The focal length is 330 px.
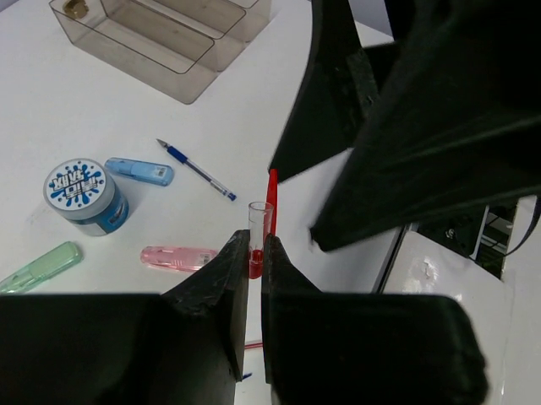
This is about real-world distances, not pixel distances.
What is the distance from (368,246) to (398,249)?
38 millimetres

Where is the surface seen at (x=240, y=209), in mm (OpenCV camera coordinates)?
(-37, 5, 415)

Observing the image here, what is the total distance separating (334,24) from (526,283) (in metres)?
0.414

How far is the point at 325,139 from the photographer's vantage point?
197 millimetres

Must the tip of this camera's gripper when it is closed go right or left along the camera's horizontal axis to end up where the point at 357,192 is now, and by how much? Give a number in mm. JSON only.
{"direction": "right", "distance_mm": 35}

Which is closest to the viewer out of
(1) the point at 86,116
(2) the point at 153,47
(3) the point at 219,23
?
(1) the point at 86,116

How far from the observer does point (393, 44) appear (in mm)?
163

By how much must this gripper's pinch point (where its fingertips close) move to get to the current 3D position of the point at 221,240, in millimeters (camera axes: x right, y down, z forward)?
(-53, 25, 247)

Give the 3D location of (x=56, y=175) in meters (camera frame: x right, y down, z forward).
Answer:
(-0.221, -0.030, 0.338)

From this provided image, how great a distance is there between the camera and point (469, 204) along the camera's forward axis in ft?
0.353

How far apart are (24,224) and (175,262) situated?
0.186m

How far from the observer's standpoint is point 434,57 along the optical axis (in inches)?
3.58

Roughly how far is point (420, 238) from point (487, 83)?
354mm

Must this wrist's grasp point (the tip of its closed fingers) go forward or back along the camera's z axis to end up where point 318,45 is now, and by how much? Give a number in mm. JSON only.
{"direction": "forward", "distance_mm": 29}

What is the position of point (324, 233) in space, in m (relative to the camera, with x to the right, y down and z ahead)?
(0.019, 0.010, 0.116)

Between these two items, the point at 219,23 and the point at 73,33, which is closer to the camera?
the point at 73,33

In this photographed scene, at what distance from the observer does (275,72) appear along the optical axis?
51.8cm

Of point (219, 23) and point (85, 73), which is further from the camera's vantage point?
point (219, 23)

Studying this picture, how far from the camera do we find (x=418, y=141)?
10.1cm

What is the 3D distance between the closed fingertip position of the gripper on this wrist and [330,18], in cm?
12.6

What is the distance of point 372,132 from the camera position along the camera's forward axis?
10.6 cm

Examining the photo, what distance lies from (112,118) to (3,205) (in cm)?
16.9

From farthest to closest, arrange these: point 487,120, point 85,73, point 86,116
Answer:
point 85,73
point 86,116
point 487,120

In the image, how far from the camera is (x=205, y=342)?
1.93 inches

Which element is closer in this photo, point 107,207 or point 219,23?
point 107,207

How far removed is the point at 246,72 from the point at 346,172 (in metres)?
0.451

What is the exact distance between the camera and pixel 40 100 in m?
0.459
